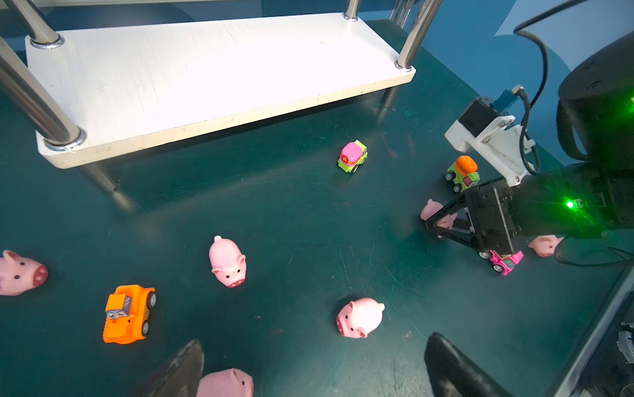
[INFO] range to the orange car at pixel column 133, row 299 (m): 0.19
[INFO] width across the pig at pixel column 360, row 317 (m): 0.04
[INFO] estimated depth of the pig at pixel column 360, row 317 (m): 0.22
